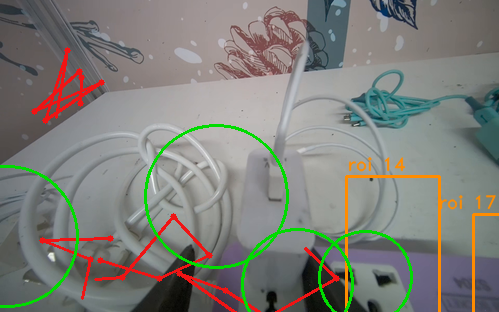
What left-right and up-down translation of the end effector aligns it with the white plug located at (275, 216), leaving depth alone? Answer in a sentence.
You'd go 10 mm right and 38 mm up.
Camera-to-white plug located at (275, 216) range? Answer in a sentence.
It's about 67 mm away.
